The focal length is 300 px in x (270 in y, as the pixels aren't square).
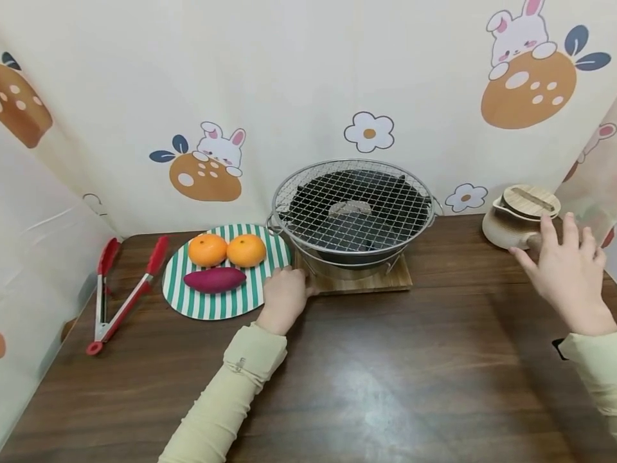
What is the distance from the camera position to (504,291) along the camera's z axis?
529mm

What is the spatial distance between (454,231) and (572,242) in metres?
0.265

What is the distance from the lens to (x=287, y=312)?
0.424 m

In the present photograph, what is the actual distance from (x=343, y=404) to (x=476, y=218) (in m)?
0.517

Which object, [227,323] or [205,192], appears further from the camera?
[205,192]

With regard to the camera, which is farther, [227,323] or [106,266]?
[106,266]

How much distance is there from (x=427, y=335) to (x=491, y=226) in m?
0.288

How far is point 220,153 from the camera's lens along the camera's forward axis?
20.70 inches

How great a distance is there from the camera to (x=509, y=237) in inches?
21.97

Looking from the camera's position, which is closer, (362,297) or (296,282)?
(296,282)

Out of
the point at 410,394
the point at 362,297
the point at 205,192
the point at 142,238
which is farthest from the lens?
the point at 142,238

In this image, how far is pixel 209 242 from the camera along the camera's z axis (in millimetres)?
597

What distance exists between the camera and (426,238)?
2.101ft

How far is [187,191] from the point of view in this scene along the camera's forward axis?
0.604 m

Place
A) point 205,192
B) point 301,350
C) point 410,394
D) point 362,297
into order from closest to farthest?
1. point 410,394
2. point 301,350
3. point 362,297
4. point 205,192

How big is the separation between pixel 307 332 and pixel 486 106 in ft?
1.708

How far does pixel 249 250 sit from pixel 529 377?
520 millimetres

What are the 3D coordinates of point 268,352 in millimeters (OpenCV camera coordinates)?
(-49, 168, 378)

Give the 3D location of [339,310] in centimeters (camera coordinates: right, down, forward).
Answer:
(5.5, 15.8, 53.2)

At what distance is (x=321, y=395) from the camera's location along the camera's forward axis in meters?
0.441

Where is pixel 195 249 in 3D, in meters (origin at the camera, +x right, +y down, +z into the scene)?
(-0.218, 0.040, 0.599)

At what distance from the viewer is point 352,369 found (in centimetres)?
46.0

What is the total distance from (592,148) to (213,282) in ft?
2.448
